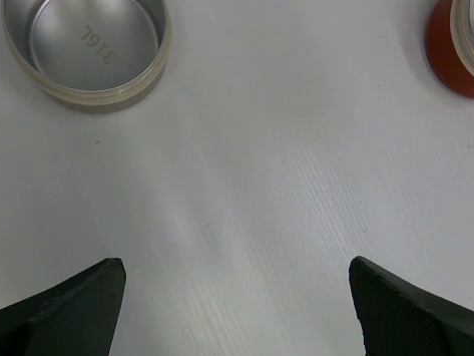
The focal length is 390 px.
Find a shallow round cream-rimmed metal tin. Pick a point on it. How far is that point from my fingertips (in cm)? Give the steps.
Where the fingertips would meet: at (233, 267), depth ≈ 14.9 cm
Shallow round cream-rimmed metal tin: at (88, 36), depth ≈ 31.4 cm
Ahead = object depth − fingertip depth = 31.4 − 14.9 = 16.5 cm
Right of the fingertips ≈ -11.6 cm
Down from the fingertips ≈ -16.5 cm
Total distance = √(ahead² + right² + down²) = √(16.5² + (-11.6)² + (-16.5)²) = 26.1 cm
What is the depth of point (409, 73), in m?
0.377
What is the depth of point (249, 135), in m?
0.344
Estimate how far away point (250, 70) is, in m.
0.345
